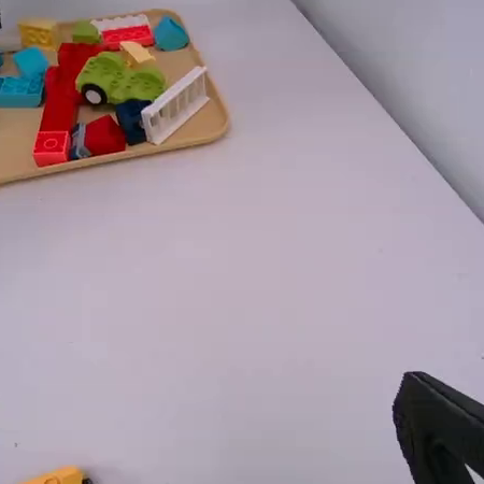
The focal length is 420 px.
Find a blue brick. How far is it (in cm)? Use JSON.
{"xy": [32, 63], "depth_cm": 48.9}
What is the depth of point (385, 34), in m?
0.49
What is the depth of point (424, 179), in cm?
43.0
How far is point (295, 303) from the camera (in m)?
0.35
